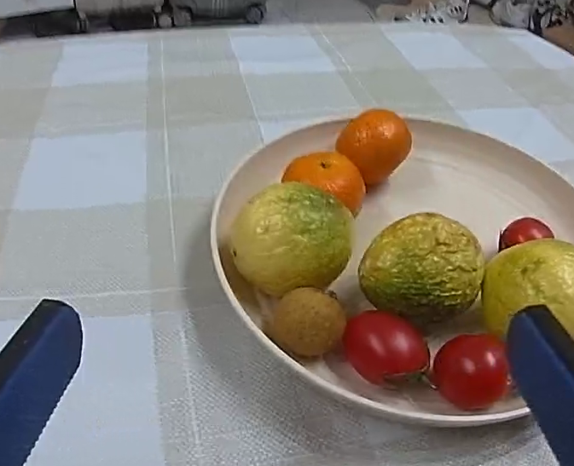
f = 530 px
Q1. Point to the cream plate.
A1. (478,166)

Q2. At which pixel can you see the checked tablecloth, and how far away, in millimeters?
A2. (102,166), 351mm

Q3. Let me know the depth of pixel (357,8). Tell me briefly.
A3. Pixel (357,8) is at a depth of 2114mm.

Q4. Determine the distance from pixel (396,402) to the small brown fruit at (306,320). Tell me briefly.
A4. The small brown fruit at (306,320) lies at a distance from pixel (396,402) of about 54mm.

